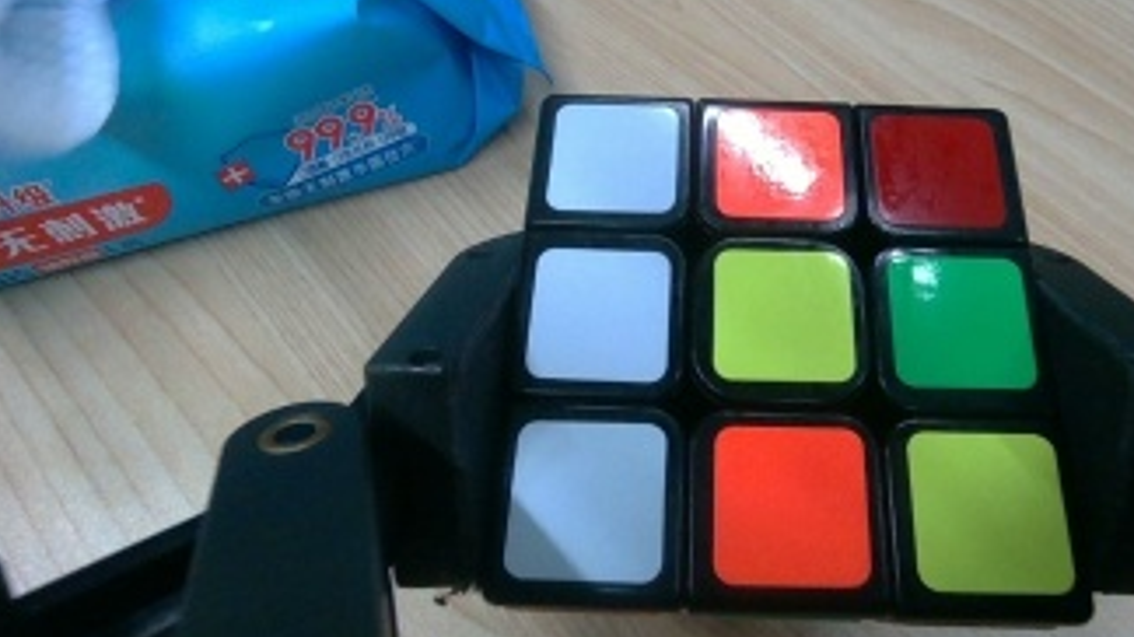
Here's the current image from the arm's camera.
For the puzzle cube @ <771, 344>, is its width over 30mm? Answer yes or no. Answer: yes
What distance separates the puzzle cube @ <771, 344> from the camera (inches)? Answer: That's 2.7in.
